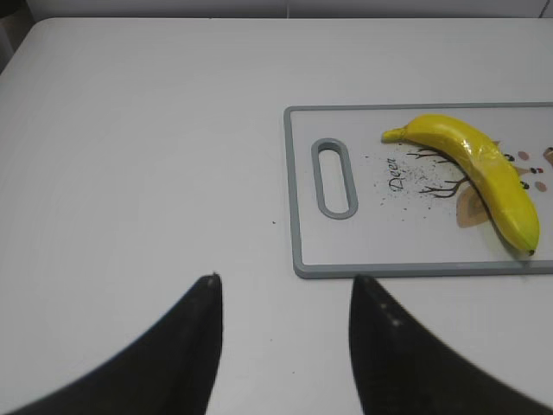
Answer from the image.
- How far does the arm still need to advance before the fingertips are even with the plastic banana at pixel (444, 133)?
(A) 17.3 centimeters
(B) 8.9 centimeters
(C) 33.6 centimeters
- C
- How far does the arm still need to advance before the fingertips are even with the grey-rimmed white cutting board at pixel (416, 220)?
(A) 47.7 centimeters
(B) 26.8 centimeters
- B
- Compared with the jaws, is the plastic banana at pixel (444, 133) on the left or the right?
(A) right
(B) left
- A
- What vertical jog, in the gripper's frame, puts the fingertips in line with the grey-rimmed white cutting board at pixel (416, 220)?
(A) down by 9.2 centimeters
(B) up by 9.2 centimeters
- A
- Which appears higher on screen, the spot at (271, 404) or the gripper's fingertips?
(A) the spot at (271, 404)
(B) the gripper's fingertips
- B
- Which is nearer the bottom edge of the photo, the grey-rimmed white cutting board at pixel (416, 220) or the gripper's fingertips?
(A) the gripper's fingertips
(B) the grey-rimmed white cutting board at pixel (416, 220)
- A
